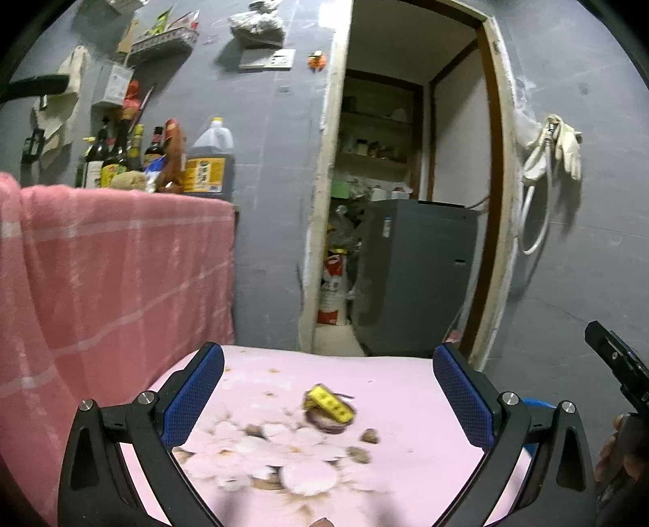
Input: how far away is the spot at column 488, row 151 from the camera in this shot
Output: 101.2 cm.
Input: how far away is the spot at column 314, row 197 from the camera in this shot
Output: 68.3 cm.
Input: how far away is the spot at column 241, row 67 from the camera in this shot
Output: 55.3 cm.
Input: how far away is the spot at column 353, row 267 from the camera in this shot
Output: 172.5 cm.
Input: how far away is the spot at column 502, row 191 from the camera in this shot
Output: 75.2 cm.
